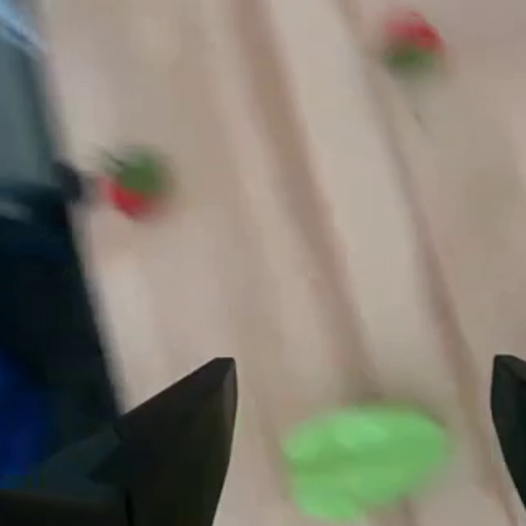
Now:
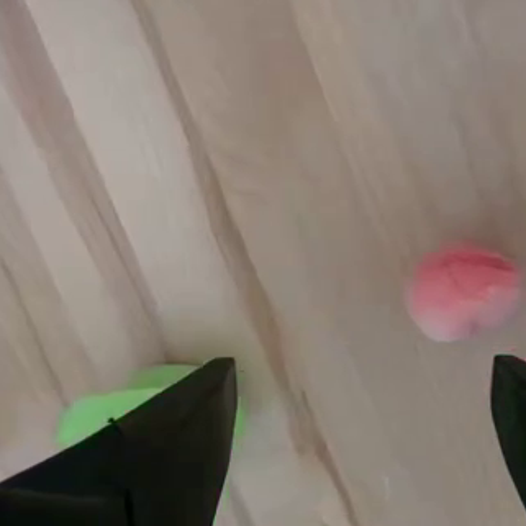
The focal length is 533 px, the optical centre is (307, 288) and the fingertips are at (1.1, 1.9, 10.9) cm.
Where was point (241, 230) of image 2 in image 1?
[452, 299]
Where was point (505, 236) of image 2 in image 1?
out of view
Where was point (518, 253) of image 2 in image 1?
out of view
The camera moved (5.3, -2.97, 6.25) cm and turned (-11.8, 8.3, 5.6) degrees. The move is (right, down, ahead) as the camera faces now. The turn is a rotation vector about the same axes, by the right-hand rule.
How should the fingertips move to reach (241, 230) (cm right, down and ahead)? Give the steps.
Match in image 1: (452, 299)
Lens distortion: small
Corrected for the turn = (452, 299) rotated by (11.8, -8.3, -5.6) degrees = (369, 179)
Shift in x = 369 - 241 = 128 px
Pixels from centre = 369 - 307 = 62 px
Depth = (focal length * move right - pixels from centre * move ahead) / shift = (533 * 5.3 - 62 * 6.25) / 128 = (2824.9 - 387.5) / 128 = 2437.4 / 128 = 19.0 cm
Right of the camera = (x - centre x) * depth / focal length = (241 - 307) * 19.0 / 533 = -2.4 cm
Down from the camera = (y - centre y) * depth / focal length = (230 - 288) * 19.0 / 533 = -2.1 cm
From the fingertips = (right, down, depth) - fingertips = (-2.4, -2.1, 19.0) - (1.1, 1.9, 10.9) = (-3.5, -4.0, 8.1) cm
Between the fingers? no
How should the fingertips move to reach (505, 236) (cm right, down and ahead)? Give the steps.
Match in image 1: out of view, so can't triangulate
Depth ~ 15.9 cm
Right of the camera = (x - centre x) * depth / focal length = (505 - 307) * 15.9 / 533 = 5.9 cm
Down from the camera = (y - centre y) * depth / focal length = (236 - 288) * 15.9 / 533 = -1.6 cm
From the fingertips = (right, down, depth) - fingertips = (5.9, -1.6, 15.9) - (1.1, 1.9, 10.9) = (4.8, -3.5, 5.0) cm
Between the fingers? no
